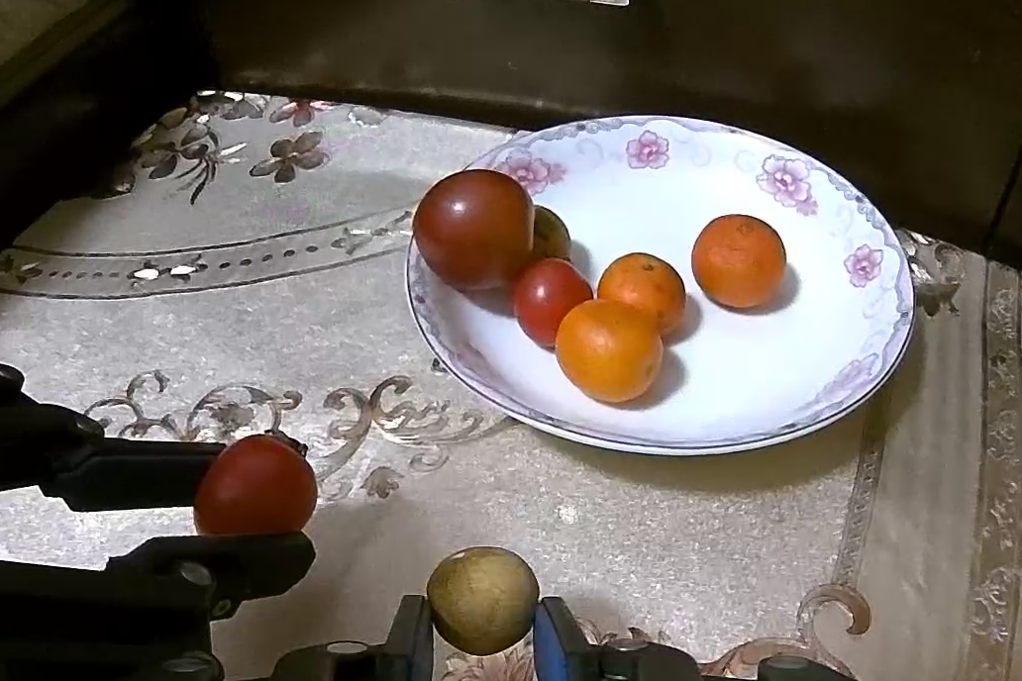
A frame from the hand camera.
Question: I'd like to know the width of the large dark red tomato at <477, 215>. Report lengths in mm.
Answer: about 41 millimeters

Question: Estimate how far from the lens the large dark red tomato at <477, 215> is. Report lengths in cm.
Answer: about 23.5 centimeters

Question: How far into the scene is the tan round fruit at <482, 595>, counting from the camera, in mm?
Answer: about 135 millimeters

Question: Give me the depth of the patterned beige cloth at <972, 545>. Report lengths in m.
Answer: about 0.196 meters

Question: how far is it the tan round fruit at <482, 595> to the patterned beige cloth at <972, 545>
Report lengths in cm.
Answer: about 16.9 centimeters

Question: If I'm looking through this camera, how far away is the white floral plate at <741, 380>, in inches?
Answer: about 9.4 inches

